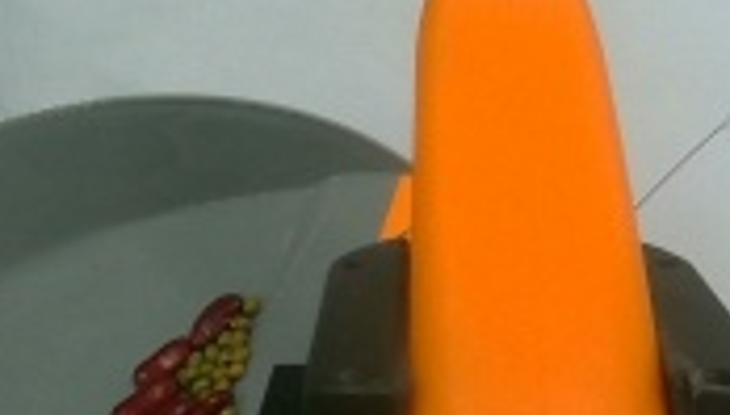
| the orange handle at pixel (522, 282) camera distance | 9 cm. |
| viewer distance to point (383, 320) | 9 cm. |
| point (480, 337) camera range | 8 cm. |
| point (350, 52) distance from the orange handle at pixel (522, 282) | 23 cm. |
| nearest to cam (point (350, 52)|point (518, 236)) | Point (518, 236). |
